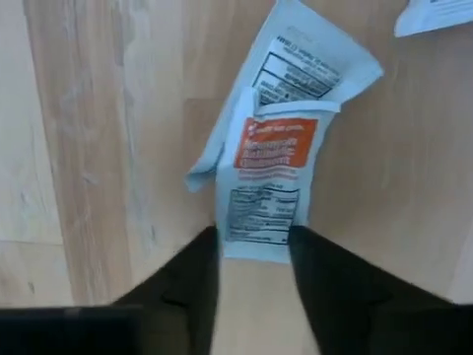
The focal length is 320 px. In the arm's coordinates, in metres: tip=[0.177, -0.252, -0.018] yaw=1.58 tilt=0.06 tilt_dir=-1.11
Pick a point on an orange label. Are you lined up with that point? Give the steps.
Orange label: pixel (277, 141)
Where the gripper would land: (253, 236)
Offset right in the image ≈ 0.005 m
Offset up in the image ≈ 0.036 m
Image right, in the arm's axes = (cos(yaw), sin(yaw)) = (cos(1.58), sin(1.58)) = (-0.009, 1.000)
Image up, in the arm's axes = (-sin(yaw), cos(yaw)) = (-1.000, -0.009)
Move = offset right × image right + offset up × image up = 0.005 × (-0.009, 1.000) + 0.036 × (-1.000, -0.009) = (-0.036, 0.005) m
Target = tip + move = (0.177, -0.252) + (-0.036, 0.005) = (0.141, -0.247) m
Distance to move = √((-0.036)² + 0.005²) = 0.036 m
Lined up (within 0.02 m)? 0.036 ≥ 0.02, so no
